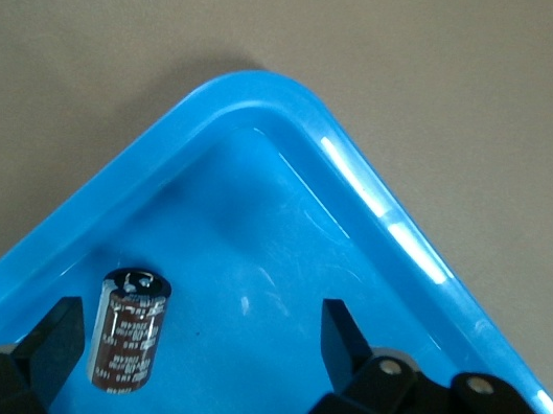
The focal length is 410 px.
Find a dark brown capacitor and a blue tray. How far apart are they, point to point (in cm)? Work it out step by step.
Dark brown capacitor: at (129, 330), depth ~ 16.8 cm
Blue tray: at (235, 95), depth ~ 14.8 cm
Difference across the image ~ 10.4 cm
Depth difference = 16.8 - 14.8 = 2.0 cm
Distance = sqrt(difference across the image**2 + depth difference**2) = sqrt(10.4**2 + 2.0**2) = 10.6 cm
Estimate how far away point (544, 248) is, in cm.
20.2
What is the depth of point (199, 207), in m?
0.187
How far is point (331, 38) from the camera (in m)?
0.178
